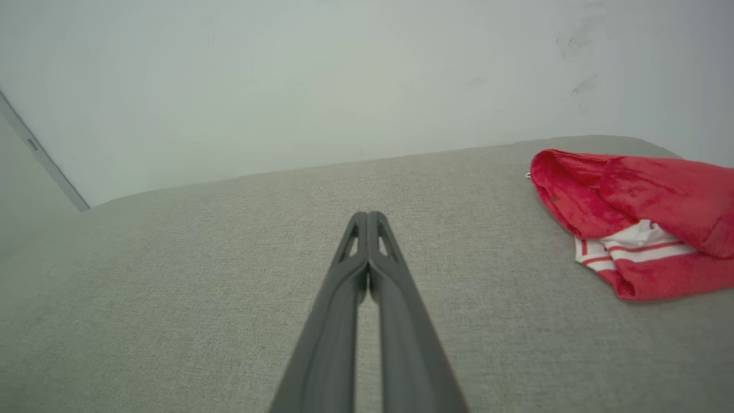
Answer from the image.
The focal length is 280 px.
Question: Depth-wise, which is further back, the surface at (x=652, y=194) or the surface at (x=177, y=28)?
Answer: The surface at (x=177, y=28)

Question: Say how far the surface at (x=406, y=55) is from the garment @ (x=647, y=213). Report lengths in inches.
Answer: Around 19.5 inches

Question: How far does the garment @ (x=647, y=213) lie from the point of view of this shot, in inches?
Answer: Around 8.4 inches

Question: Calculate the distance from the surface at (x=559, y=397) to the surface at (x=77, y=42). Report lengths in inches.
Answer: Around 42.4 inches

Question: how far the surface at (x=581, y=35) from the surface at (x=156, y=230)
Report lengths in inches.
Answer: Around 31.8 inches

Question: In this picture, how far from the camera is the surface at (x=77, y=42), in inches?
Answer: Around 25.4 inches

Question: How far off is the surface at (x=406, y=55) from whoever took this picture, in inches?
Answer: Around 22.5 inches

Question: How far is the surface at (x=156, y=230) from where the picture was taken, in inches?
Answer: Around 16.3 inches

